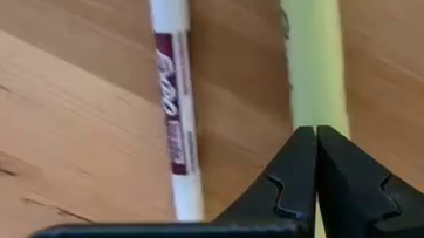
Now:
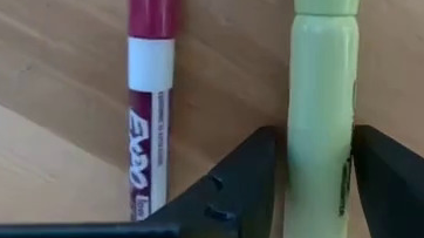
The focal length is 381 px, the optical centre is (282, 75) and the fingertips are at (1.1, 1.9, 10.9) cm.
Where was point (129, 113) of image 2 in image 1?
[156, 53]
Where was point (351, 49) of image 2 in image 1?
out of view
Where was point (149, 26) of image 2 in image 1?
out of view
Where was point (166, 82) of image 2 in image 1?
[183, 24]
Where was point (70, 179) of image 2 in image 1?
[116, 114]
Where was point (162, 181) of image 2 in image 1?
[189, 107]
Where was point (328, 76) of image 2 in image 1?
[314, 4]
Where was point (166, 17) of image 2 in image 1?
out of view
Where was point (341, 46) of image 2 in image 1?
out of view
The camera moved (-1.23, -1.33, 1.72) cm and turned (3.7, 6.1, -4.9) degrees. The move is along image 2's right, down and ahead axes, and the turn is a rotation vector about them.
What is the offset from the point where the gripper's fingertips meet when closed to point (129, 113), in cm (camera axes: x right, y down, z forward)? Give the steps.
Same point in image 1: (156, 53)
Lens distortion: small
Without the rotation = (156, 53) rotated by (-3.7, -6.1, 4.9) degrees = (111, 64)
Shift in y = 64 - 113 = -49 px
Pixels from centre = 64 - 75 = -11 px
Depth = (focal length × move down - pixels from centre × move ahead) / shift = (381 × (-1.33) - (-11) × 1.72) / (-49) = (-506.73 - (-18.92)) / (-49) = -487.81 / (-49) = 10.0 cm
Right of the camera = (x - centre x) × depth / focal length = (129 - 282) × 10.0 / 381 = -4.0 cm
Down from the camera = (y - centre y) × depth / focal length = (113 - 75) × 10.0 / 381 = 1.0 cm
Offset = (right, down, depth) - fingertips = (-4.0, 1.0, 10.0) - (1.1, 1.9, 10.9) = (-5.1, -0.9, -0.9) cm
Between the fingers? no
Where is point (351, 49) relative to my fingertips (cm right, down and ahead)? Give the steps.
Same point in image 1: out of view, so can't triangulate
Depth ≈ 9.4 cm
Right of the camera = (x - centre x) × depth / focal length = (351 - 282) × 9.4 / 381 = 1.7 cm
Down from the camera = (y - centre y) × depth / focal length = (49 - 75) × 9.4 / 381 = -0.6 cm
Offset = (right, down, depth) - fingertips = (1.7, -0.6, 9.4) - (1.1, 1.9, 10.9) = (0.6, -2.5, -1.5) cm
Between the fingers? no
